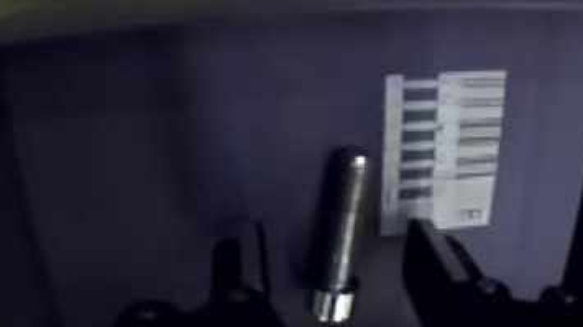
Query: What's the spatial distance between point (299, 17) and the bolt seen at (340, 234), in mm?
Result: About 61mm
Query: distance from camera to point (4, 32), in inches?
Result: About 5.2in
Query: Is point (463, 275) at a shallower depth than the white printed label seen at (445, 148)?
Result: Yes
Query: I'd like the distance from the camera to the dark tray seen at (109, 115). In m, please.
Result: About 0.162m
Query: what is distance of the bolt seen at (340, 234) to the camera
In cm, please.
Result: About 17.6cm
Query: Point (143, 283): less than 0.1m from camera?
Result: No
